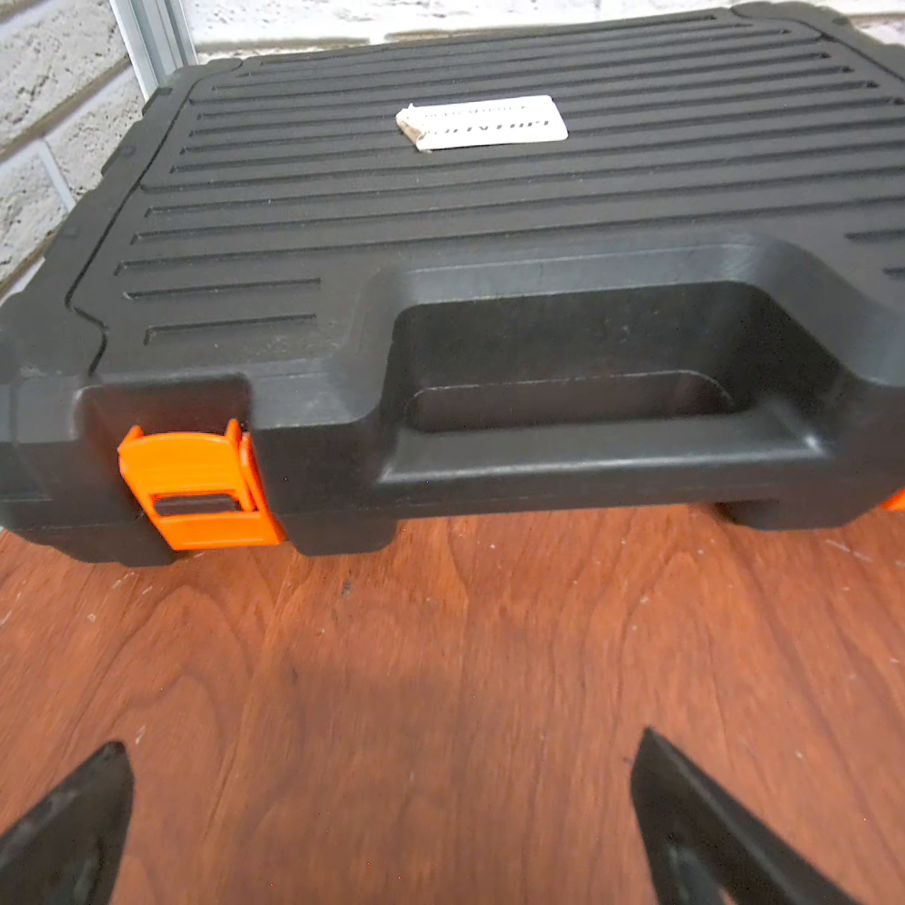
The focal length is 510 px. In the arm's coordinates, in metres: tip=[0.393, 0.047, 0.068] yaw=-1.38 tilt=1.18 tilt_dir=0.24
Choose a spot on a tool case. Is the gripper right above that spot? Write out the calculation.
Tool case: at (771, 299)
Where the gripper would land: (404, 816)
Error right in the image: about 0.112 m
Error up in the image: about 0.103 m
Image right, in the arm's axes = (cos(yaw), sin(yaw)) = (cos(-1.38), sin(-1.38)) = (0.190, -0.982)
Image up, in the arm's axes = (-sin(yaw), cos(yaw)) = (0.982, 0.190)
Move = error right * image right + error up * image up = 0.112 * (0.190, -0.982) + 0.103 * (0.982, 0.190) = (0.122, -0.090) m
Goal = tip + move = (0.393, 0.047) + (0.122, -0.090) = (0.515, -0.043) m
Distance to move = sqrt(0.122^2 + (-0.090)^2) = 0.152 m
Lined up (within 0.02 m)? 0.152 >= 0.02, so no
